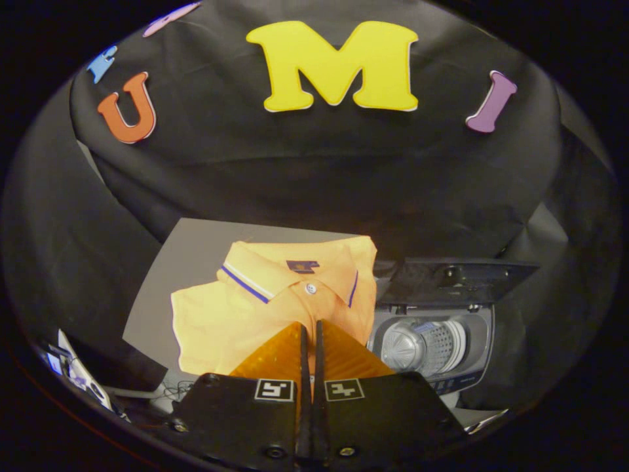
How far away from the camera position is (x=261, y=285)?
167 mm

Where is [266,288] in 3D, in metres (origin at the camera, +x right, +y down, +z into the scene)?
(-0.039, 0.049, 0.165)

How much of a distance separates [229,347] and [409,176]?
2.154ft

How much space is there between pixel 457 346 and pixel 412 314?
0.171m

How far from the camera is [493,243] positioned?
0.636 meters

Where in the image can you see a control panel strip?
(459, 381)

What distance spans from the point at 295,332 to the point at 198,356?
10.8 centimetres

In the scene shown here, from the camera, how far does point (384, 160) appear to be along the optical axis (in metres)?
0.536

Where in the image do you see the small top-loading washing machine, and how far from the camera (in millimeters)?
(472, 347), 319 millimeters

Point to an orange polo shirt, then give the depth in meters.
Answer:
[256,307], 0.159 meters

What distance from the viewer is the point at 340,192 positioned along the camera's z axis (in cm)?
66.1

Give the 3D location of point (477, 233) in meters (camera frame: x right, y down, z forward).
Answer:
(0.682, -0.018, 0.685)

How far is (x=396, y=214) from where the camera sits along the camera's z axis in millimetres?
746

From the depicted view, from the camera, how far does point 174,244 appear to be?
1.029 feet

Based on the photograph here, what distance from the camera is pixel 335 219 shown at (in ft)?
2.615

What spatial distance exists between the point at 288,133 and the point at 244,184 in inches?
10.12

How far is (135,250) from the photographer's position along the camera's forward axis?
76.7cm

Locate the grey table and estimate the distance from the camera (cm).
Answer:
(190,263), 28.6 cm

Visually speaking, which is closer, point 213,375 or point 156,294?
point 213,375

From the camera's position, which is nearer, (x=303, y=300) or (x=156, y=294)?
(x=303, y=300)

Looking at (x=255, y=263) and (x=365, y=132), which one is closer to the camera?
(x=255, y=263)
